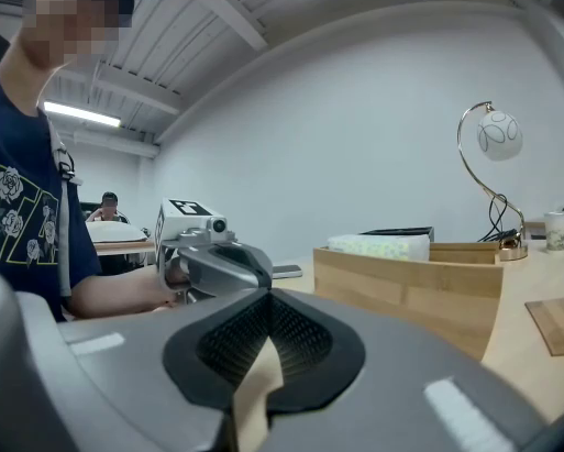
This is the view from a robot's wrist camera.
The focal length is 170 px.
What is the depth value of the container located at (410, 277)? about 13.3 cm
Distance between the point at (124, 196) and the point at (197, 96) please about 249.2 cm
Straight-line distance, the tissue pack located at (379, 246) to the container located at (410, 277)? about 6.8 cm
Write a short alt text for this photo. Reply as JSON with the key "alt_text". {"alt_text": "View from a gripper over a table with a wooden box and a curved lamp, with another gripper device nearby."}
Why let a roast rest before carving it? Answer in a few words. So it keeps its juices
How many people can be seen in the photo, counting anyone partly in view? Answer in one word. Two
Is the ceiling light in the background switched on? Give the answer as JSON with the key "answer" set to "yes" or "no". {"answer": "yes"}
